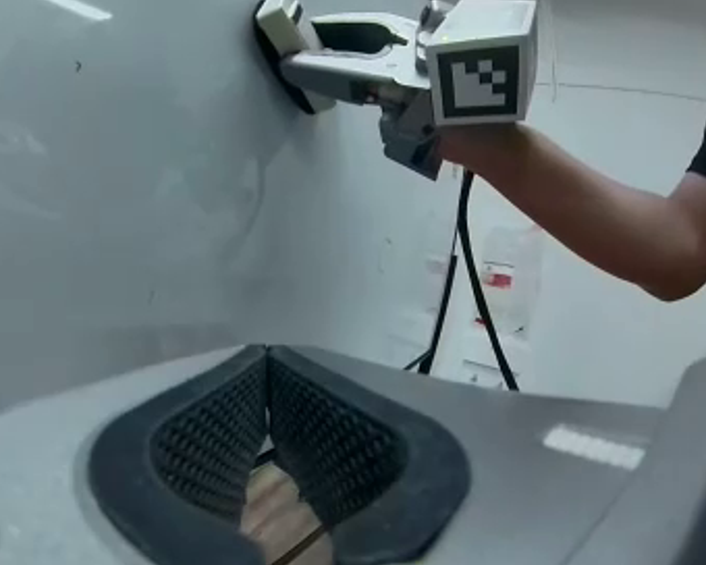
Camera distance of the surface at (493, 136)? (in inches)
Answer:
Somewhere near 9.4 in.
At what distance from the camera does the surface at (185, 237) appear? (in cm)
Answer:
Close to 21.2 cm.
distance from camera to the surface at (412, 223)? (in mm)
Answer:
The depth is 647 mm.
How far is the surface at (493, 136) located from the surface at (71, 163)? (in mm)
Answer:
308 mm
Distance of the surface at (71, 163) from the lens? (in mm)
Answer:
Estimated at 125 mm.
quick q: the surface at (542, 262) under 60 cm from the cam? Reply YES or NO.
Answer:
NO.
